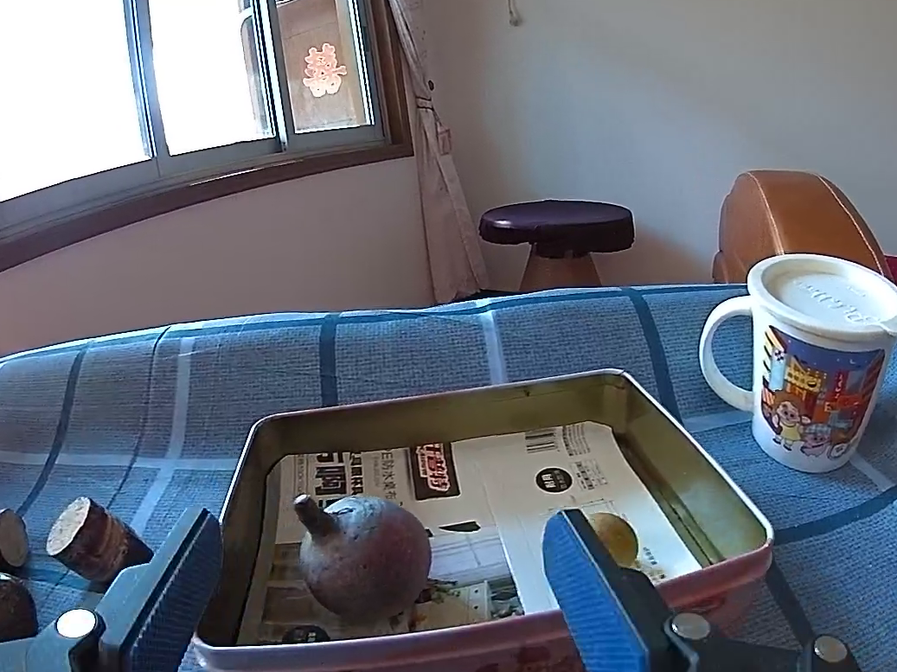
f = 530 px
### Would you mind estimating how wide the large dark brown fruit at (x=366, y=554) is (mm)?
49 mm.

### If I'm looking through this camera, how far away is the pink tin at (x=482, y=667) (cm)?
14.2 cm.

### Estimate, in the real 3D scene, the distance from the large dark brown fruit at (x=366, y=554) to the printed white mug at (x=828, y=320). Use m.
0.245 m.

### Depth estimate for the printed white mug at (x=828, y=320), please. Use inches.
7.6 in.

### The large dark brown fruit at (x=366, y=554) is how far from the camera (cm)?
18.1 cm.

